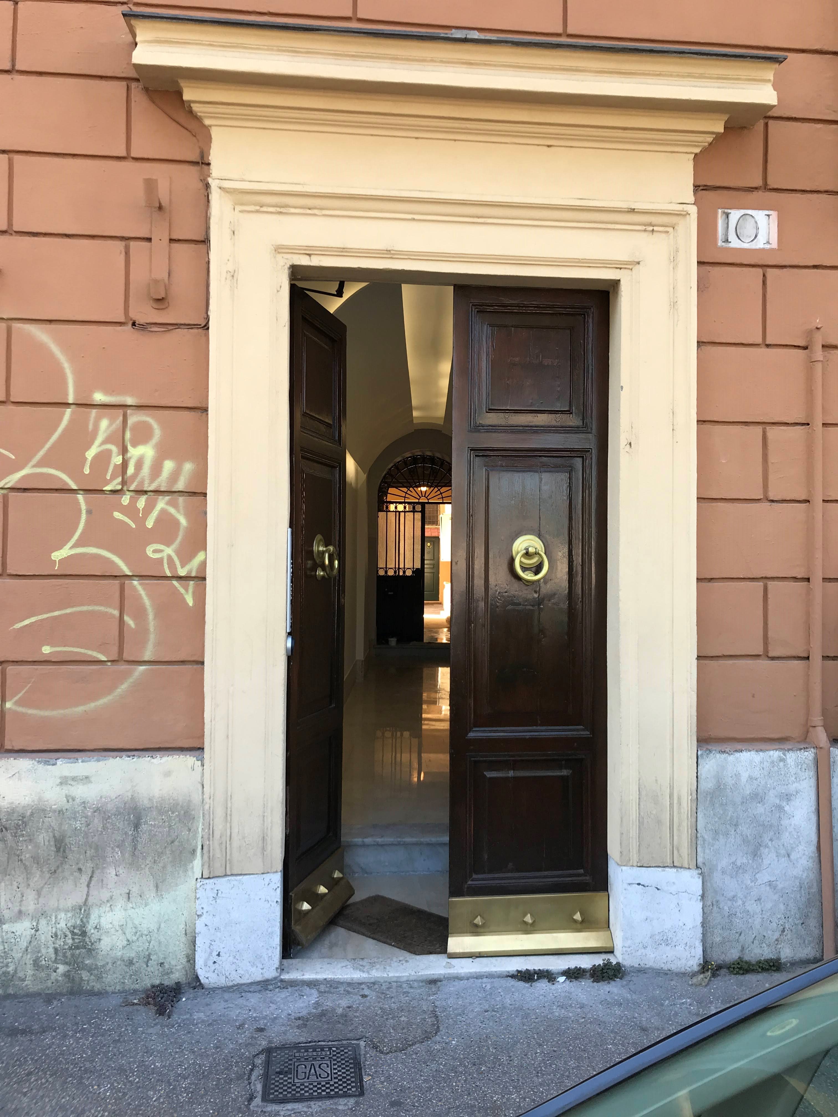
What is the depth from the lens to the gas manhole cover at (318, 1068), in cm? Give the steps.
Opposite edges: (263, 1075), (361, 1068)
Actual size across the line of sight ≈ 30.6 cm
Size in the image = √((361 − 263)² + (1075 − 1068)²) = 98 px
Focal length ≈ 900 px
Distance from the camera = focal length × actual size ÷ size in the image = 900 × 30.6 ÷ 98 = 281.0 cm
